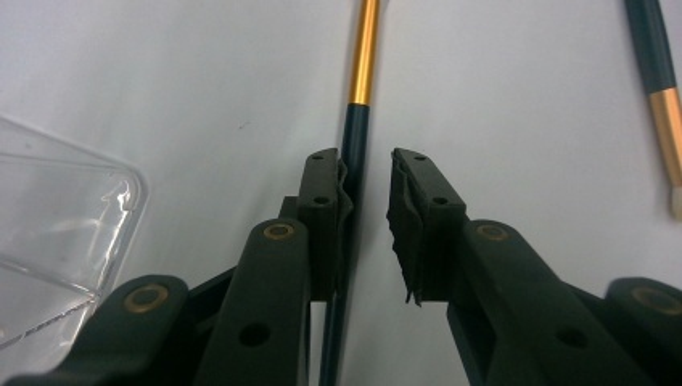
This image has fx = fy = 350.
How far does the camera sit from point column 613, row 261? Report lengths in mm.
127 mm

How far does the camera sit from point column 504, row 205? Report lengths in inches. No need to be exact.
5 in

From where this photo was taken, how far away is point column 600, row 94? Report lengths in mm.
126 mm

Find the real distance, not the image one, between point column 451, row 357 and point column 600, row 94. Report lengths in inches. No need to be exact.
4 in

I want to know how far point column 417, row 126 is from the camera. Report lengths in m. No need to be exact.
0.12 m

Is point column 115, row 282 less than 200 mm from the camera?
Yes

